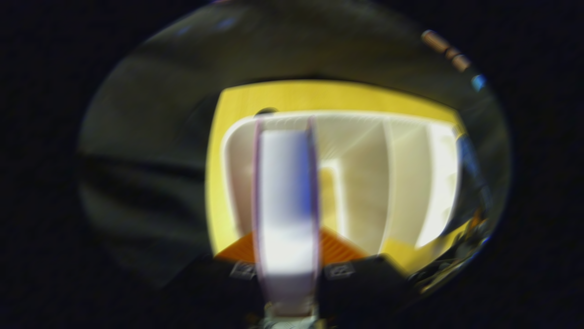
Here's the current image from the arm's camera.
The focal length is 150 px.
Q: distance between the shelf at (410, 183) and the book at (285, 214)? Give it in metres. 0.220 metres
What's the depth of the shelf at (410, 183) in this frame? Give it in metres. 0.180 metres
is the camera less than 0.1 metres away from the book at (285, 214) yes
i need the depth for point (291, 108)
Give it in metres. 0.326 metres
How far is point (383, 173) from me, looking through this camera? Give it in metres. 0.150 metres
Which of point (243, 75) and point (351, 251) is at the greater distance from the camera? point (243, 75)
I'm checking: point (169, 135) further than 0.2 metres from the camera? yes
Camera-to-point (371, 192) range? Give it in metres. 0.183 metres
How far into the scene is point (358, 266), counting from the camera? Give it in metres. 0.063 metres
